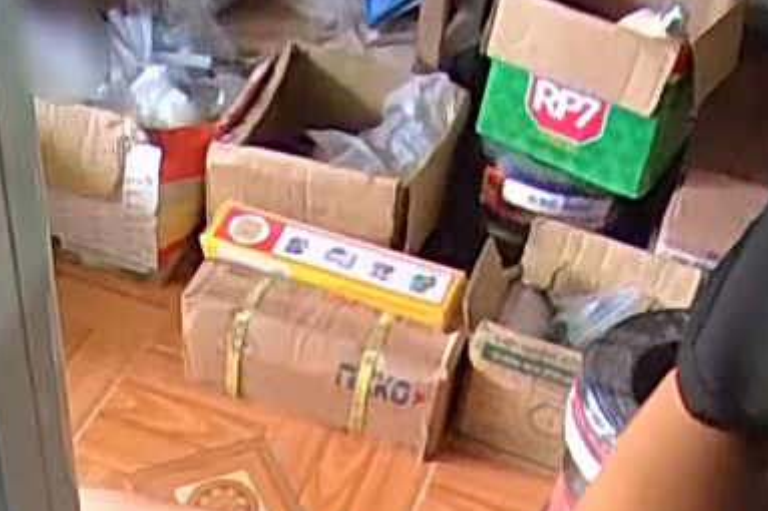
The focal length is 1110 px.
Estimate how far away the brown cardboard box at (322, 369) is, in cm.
125.5
